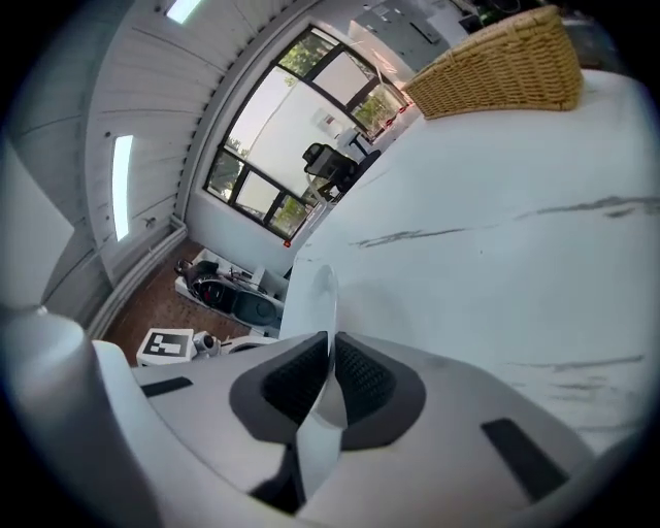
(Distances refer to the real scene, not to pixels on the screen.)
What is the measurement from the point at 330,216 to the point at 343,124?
2.25 m

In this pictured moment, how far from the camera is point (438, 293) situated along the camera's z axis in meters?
0.10

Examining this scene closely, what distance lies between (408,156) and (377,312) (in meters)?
0.28

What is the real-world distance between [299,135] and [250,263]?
2.86 meters

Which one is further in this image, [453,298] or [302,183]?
[302,183]

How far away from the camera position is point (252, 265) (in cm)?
342.1

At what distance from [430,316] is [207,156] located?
141.23 inches

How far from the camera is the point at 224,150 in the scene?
86.23 inches

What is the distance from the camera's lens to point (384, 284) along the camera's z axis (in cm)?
15.3

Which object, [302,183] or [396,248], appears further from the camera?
[302,183]

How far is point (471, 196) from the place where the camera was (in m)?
0.11

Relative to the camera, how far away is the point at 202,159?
2007mm

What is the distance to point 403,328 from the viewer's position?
111 millimetres

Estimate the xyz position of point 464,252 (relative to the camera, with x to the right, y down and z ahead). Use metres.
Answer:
(0.100, -0.006, 0.099)

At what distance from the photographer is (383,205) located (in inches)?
9.08

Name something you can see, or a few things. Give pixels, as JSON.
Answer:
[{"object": "wicker basket", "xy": [504, 67]}]

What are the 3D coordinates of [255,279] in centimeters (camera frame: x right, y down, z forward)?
(-161.5, 42.0, 299.1)
